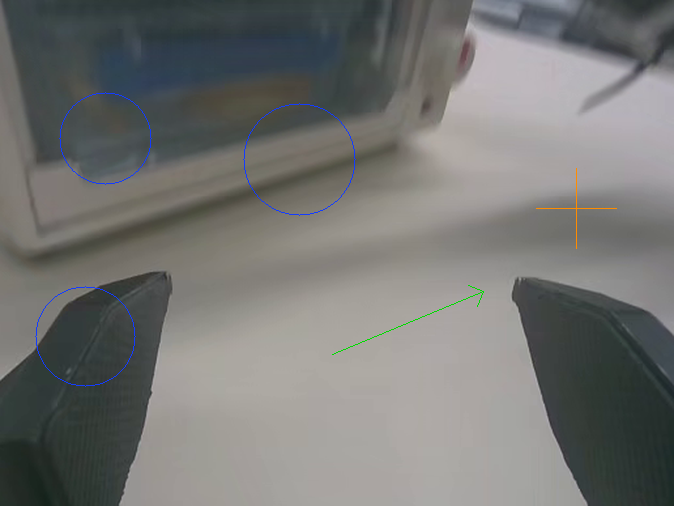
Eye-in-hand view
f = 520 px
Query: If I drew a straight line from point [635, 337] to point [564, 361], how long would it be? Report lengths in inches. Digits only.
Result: 0.6
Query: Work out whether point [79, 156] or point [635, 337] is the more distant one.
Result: point [79, 156]
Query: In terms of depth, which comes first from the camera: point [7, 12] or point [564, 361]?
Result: point [564, 361]
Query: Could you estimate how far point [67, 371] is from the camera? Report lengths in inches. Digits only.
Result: 2.4
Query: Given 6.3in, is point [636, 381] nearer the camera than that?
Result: Yes.
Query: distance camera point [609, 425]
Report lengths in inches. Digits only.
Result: 2.9
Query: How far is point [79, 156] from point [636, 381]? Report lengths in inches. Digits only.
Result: 9.3
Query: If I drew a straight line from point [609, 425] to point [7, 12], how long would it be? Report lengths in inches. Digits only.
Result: 9.0
